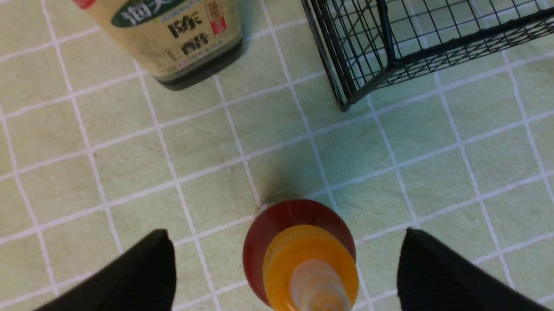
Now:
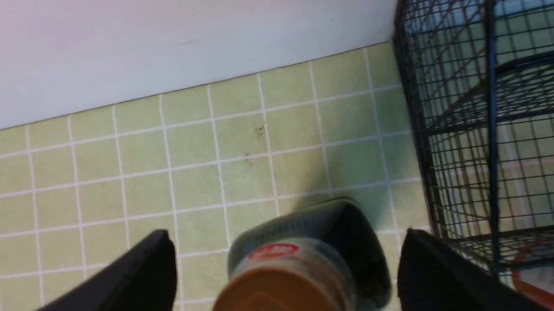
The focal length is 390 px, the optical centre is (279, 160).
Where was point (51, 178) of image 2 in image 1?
out of view
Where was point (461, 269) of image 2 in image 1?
on the gripper
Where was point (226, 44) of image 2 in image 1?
out of view
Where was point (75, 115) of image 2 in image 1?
out of view
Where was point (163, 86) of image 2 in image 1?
out of view
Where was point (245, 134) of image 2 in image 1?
out of view
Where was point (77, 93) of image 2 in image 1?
out of view
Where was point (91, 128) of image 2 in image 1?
out of view
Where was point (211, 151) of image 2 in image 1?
out of view
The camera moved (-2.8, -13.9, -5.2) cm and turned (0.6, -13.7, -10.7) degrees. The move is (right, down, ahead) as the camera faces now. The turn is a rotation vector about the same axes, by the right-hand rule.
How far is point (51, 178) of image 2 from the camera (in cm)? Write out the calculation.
Same point in image 1: out of view, so can't triangulate
Estimated depth ~ 38.7 cm
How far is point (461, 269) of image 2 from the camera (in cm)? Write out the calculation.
Same point in image 1: it moves with the camera, so can't triangulate
Estimated depth ~ 9.0 cm
